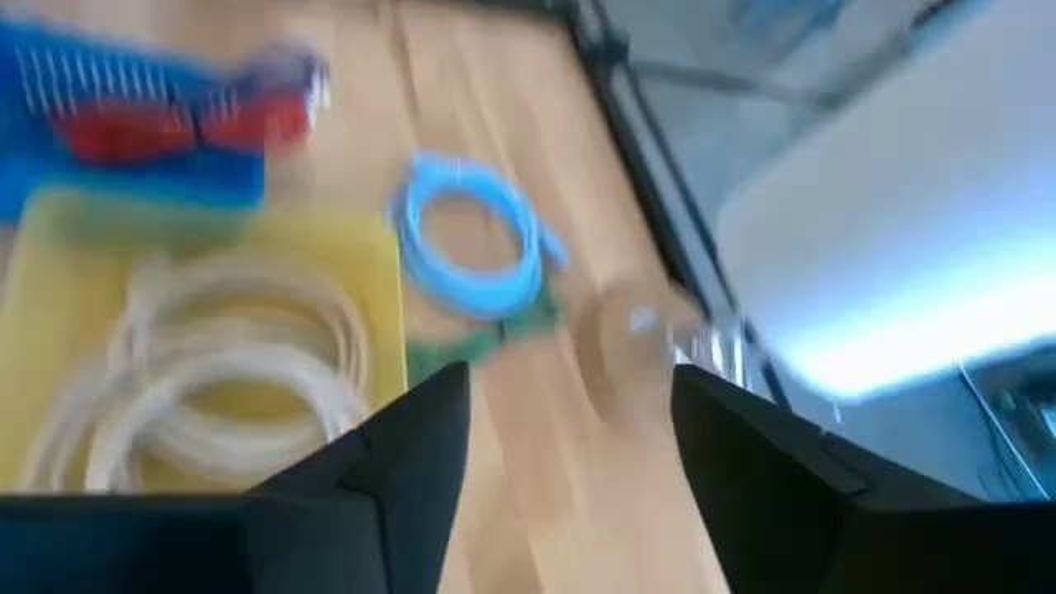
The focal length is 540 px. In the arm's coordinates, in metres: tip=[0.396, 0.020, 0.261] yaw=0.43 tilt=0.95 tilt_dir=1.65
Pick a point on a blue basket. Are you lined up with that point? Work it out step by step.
Blue basket: at (210, 175)
Where the gripper would land if lowered vertically: (347, 525)
Error right in the picture ≈ -0.121 m
Error up in the picture ≈ 0.182 m
Picture right, in the arm's axes = (cos(yaw), sin(yaw)) = (cos(0.43), sin(0.43)) = (0.909, 0.417)
Picture up, in the arm's axes = (-sin(yaw), cos(yaw)) = (-0.417, 0.909)
Move = error right · picture right + error up · picture up = -0.121 · (0.909, 0.417) + 0.182 · (-0.417, 0.909) = (-0.186, 0.115) m
Goal = tip + move = (0.396, 0.020) + (-0.186, 0.115) = (0.210, 0.135) m
Length of the move = √((-0.186)² + 0.115²) = 0.219 m
Lined up (within 0.02 m)? 0.219 ≥ 0.02, so no
